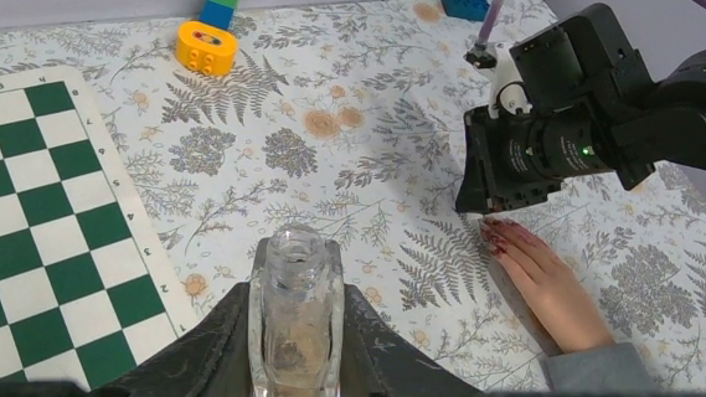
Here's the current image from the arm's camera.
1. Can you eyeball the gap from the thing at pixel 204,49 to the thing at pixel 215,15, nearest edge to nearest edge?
approximately 0.02 meters
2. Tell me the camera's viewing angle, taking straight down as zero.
approximately 39 degrees
